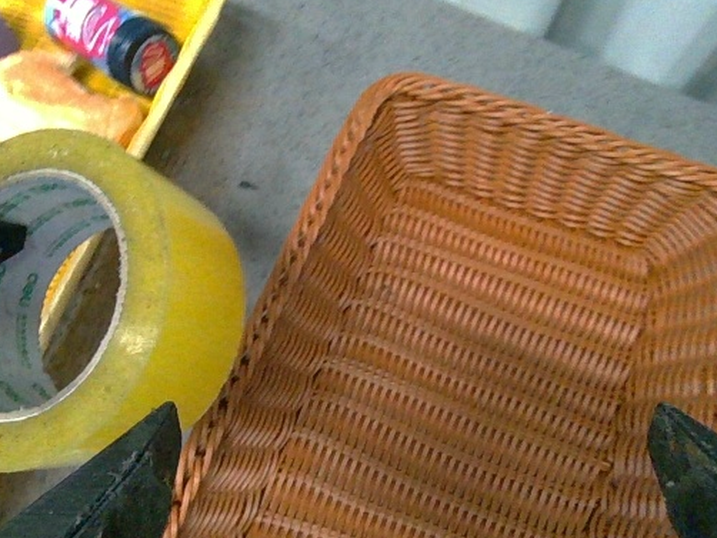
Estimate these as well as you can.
required lateral move for the tape near (170,298) - Left
left or right from the jaws to the empty brown basket near (470,341) - Right
the tape near (170,298) depth along approach from fingertips - 70mm
